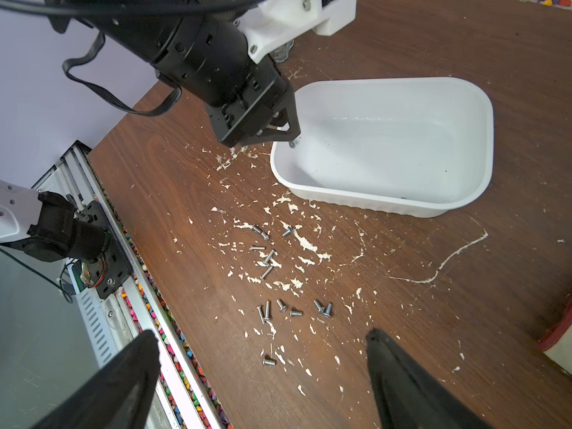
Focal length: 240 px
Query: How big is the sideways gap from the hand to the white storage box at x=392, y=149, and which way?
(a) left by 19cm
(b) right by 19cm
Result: b
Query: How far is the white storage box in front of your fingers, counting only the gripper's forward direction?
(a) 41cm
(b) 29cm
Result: b
